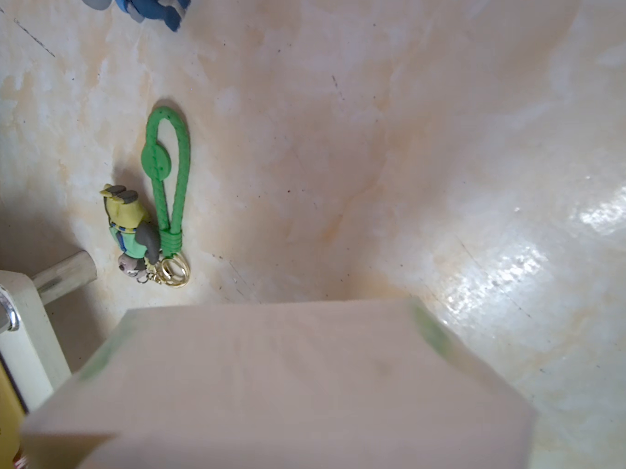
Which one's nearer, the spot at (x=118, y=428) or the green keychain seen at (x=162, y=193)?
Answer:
The spot at (x=118, y=428) is in front.
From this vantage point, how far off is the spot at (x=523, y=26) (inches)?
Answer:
Approximately 4.6 inches.
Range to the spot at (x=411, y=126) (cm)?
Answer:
I'd estimate 13.9 centimeters.
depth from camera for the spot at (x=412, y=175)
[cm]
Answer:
Depth: 14.6 centimeters.
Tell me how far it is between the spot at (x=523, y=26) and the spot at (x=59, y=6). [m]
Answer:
Looks like 0.249 meters.
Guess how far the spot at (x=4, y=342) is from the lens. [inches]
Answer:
I'd say 8.6 inches.
